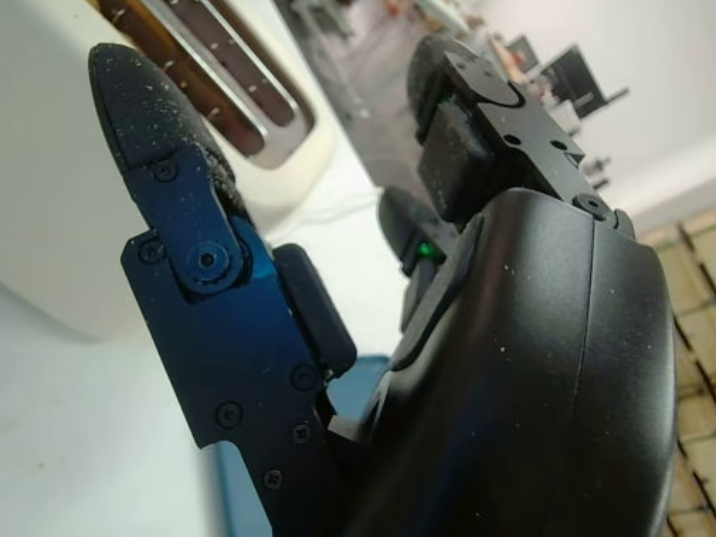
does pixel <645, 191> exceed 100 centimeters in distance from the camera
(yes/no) Yes.
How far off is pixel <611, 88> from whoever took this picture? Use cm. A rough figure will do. 291 centimeters.
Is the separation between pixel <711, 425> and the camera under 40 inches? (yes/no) No.
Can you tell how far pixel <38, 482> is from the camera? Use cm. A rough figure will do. 20 centimeters.
